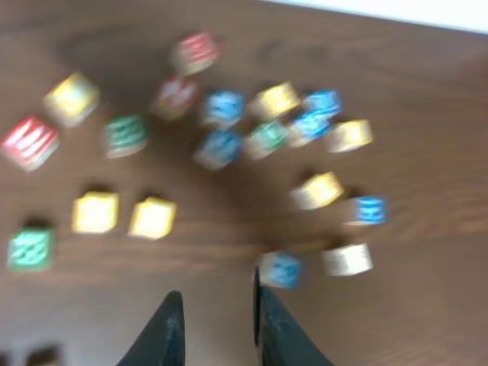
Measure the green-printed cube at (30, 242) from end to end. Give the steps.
True size ~ 3.6 cm
Opposite edges: (30, 227), (30, 270)
Apparent size = 270 - 227 = 43 px
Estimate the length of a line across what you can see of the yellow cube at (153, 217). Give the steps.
True size ~ 3.9 cm
Opposite edges: (148, 237), (158, 198)
Apparent size = sqrt((158 - 148)**2 + (237 - 198)**2) = 40 px
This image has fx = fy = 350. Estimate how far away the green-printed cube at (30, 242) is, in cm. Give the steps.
Distance from the camera = focal length * true size / apparent size = 350 * 3.6 / 43 = 29.3 cm
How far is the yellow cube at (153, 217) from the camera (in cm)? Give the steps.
Distance from the camera = focal length * true size / apparent size = 350 * 3.9 / 40 = 34.1 cm
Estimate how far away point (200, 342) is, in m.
0.36
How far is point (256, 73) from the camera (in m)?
0.46
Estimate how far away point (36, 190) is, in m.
0.34
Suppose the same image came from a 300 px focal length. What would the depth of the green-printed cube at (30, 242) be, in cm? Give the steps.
Distance from the camera = focal length * true size / apparent size = 300 * 3.6 / 43 = 25.1 cm
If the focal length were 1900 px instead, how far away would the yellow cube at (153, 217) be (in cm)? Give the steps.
Distance from the camera = focal length * true size / apparent size = 1900 * 3.9 / 40 = 185.2 cm
